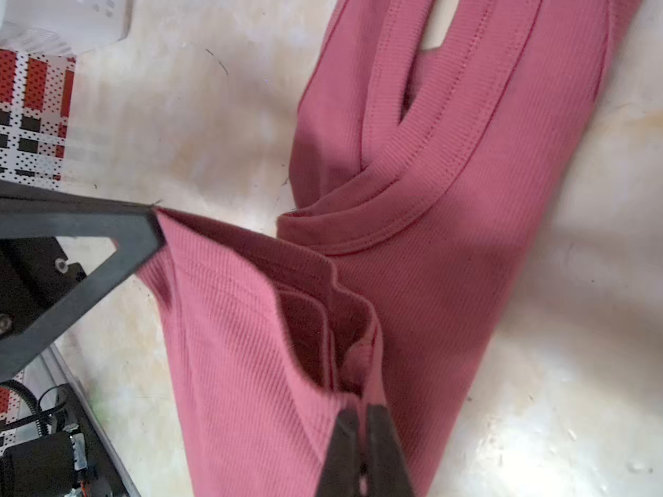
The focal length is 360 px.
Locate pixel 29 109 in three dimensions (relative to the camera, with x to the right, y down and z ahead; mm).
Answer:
(-451, -198, 572)

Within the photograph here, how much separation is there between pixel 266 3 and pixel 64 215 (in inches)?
7.52

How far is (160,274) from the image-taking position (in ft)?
0.532

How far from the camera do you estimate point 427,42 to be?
162mm

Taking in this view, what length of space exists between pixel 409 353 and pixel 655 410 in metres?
0.082

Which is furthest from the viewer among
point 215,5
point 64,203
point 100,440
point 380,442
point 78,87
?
point 78,87

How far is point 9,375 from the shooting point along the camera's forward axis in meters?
0.149

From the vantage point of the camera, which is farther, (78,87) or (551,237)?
(78,87)

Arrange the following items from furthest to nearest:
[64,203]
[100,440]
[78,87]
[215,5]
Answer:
[78,87]
[100,440]
[215,5]
[64,203]

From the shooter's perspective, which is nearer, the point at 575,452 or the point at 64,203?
the point at 575,452

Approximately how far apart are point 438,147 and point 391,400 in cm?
10.0

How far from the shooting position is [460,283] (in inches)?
5.54

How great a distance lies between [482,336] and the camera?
0.138 metres

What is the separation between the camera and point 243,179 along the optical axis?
0.862ft

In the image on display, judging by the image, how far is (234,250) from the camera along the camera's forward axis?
0.136m

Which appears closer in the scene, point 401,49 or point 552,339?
point 552,339

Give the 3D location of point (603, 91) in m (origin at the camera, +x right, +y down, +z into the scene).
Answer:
(0.097, -0.052, 0.117)

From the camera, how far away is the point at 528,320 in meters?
0.135

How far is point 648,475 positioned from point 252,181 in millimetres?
243

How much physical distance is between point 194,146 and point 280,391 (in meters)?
0.242

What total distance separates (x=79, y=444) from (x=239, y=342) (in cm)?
40.6

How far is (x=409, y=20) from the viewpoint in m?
0.156

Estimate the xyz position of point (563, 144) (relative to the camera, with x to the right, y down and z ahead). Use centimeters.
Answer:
(8.3, -3.5, 12.0)
